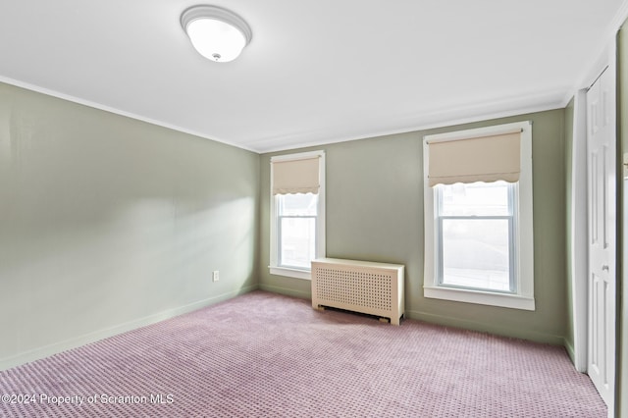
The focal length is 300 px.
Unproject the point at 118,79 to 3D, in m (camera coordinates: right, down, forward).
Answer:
(-1.57, -1.04, 2.41)

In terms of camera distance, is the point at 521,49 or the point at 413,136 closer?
the point at 521,49

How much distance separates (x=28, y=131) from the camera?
252cm

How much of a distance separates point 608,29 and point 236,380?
3.30m

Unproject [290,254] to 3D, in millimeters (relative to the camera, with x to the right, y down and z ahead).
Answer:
(-355, 702, 4625)

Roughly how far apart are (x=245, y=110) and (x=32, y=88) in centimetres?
175

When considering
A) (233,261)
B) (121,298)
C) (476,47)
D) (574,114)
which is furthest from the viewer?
(233,261)

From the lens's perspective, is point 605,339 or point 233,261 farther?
point 233,261

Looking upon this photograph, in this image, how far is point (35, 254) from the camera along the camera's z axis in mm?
2547

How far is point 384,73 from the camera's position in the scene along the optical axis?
2.29 m

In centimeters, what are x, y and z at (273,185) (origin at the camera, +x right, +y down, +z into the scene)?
(-64, -36, 472)

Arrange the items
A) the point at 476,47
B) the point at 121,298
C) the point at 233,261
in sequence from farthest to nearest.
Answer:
the point at 233,261, the point at 121,298, the point at 476,47

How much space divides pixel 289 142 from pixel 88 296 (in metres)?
2.96

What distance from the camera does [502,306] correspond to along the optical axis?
3.06 meters

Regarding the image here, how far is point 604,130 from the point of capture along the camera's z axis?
1.95m

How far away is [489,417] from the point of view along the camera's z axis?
185cm

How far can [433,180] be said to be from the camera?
341cm

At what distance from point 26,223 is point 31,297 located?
0.63 meters

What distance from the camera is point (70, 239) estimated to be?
9.01ft

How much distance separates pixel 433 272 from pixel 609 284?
1.68m

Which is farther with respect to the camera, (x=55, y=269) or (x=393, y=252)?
(x=393, y=252)

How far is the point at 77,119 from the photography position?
9.20 ft

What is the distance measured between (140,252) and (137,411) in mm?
1774
